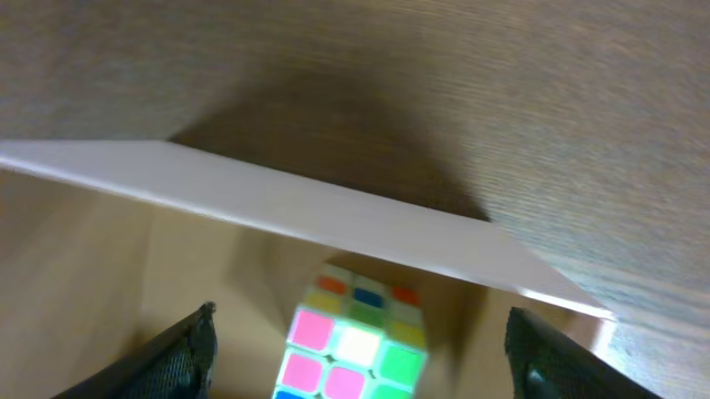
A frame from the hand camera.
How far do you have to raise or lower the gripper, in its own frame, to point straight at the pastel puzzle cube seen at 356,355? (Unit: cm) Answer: down 5 cm
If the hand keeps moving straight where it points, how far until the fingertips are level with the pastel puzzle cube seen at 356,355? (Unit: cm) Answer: 3 cm
